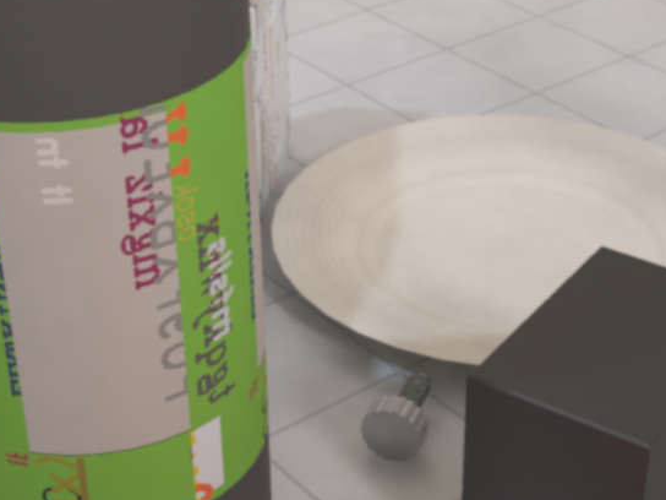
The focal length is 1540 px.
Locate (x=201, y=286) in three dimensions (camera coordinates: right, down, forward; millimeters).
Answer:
(-31, 8, 359)

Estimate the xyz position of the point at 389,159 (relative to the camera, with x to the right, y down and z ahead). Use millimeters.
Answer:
(22, -35, 600)

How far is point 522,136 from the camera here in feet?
2.012

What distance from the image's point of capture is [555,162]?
0.601 m

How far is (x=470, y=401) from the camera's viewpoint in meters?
0.392

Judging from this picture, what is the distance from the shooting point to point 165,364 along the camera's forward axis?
1.188 ft

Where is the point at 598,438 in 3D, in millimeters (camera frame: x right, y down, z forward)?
(64, 45, 372)

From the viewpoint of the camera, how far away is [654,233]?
56.2cm

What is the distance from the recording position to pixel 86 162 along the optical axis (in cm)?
32.7

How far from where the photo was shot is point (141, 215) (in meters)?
0.338

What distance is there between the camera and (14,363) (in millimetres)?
356

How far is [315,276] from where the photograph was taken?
0.528 metres
